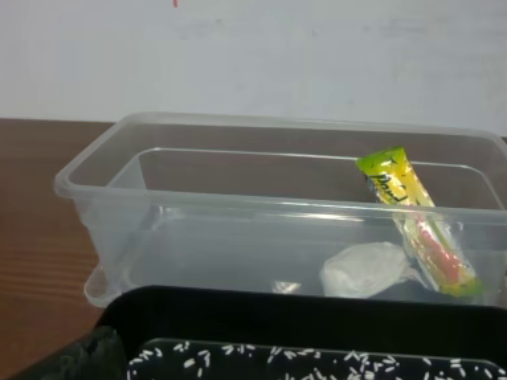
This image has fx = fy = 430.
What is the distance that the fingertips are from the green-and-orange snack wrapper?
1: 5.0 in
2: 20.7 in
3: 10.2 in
3
